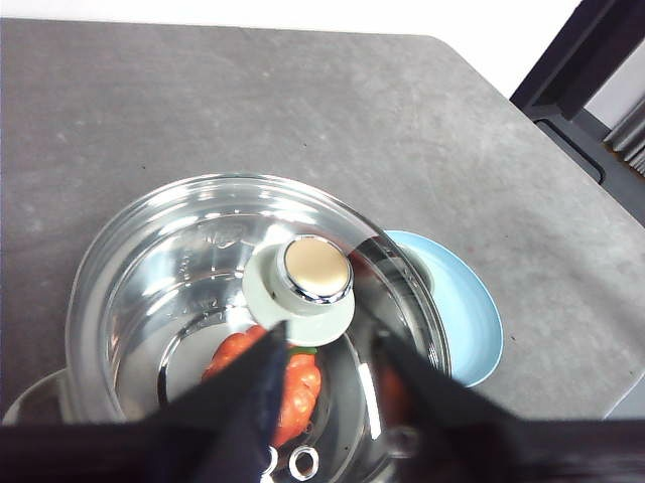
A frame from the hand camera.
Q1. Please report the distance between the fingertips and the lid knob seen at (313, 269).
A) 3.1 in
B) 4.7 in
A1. B) 4.7 in

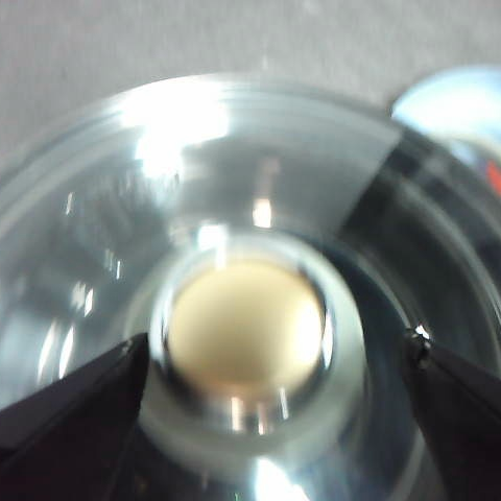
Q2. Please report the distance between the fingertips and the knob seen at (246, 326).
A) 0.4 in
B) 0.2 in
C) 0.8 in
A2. C) 0.8 in

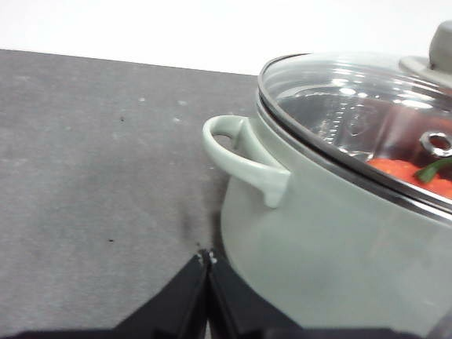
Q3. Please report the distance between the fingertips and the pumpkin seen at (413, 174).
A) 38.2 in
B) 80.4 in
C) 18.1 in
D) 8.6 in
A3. D) 8.6 in

